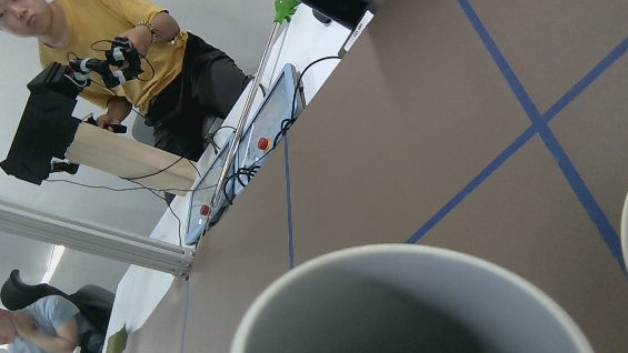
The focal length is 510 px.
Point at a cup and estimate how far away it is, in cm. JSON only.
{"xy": [371, 329], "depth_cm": 16.0}
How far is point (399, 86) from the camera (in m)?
0.651
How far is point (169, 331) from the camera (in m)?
1.067
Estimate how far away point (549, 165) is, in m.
0.411
